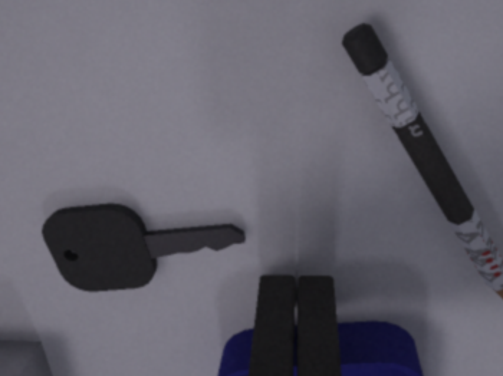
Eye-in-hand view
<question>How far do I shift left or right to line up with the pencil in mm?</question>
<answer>right by 30 mm</answer>
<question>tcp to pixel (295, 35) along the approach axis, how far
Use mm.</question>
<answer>5 mm</answer>
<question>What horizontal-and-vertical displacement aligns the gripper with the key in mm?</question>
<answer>left by 47 mm, up by 18 mm</answer>
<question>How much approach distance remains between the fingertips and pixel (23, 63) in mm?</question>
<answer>6 mm</answer>
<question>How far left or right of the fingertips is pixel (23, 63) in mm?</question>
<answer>left by 62 mm</answer>
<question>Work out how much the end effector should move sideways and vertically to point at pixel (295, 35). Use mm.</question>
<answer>left by 0 mm, up by 73 mm</answer>
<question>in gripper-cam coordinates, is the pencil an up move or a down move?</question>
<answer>up</answer>
